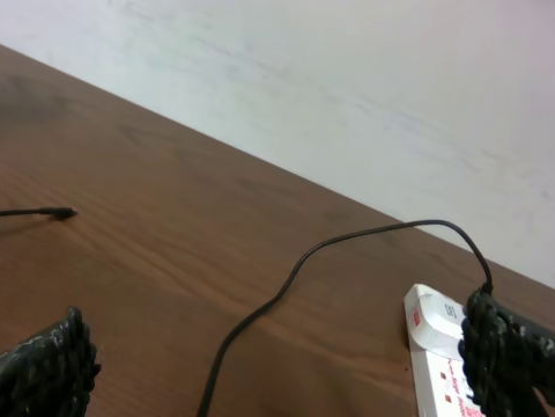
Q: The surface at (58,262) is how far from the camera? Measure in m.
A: I'd estimate 0.306 m.
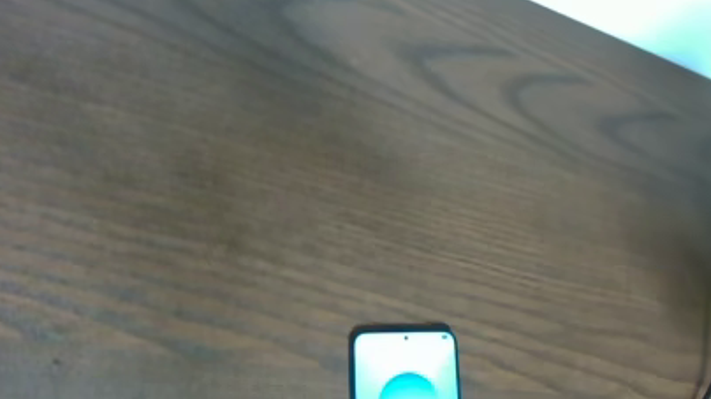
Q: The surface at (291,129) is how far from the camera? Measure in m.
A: I'd estimate 0.403 m.
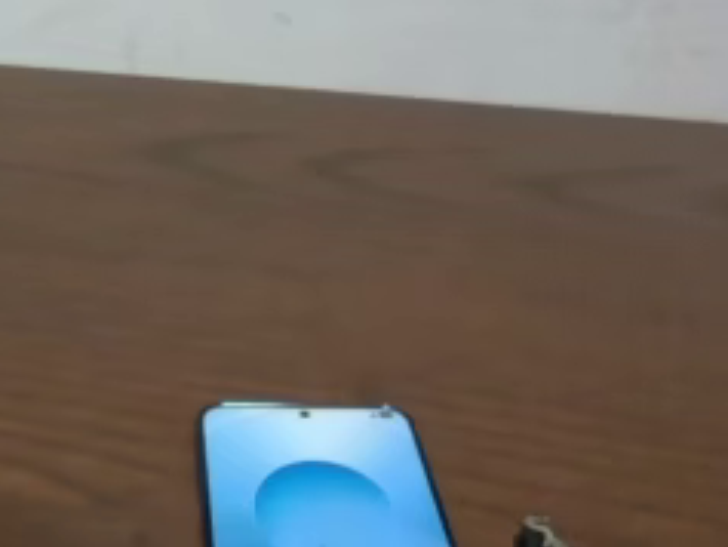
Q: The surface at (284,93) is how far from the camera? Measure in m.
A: I'd estimate 0.603 m.
